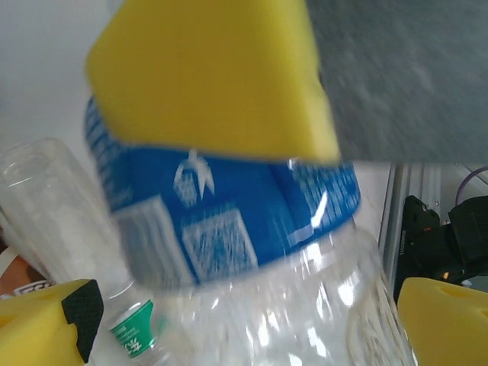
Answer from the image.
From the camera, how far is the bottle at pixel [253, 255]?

Approximately 5.1 cm.

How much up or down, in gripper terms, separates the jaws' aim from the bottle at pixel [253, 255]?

The bottle at pixel [253, 255] is 3.9 cm up.

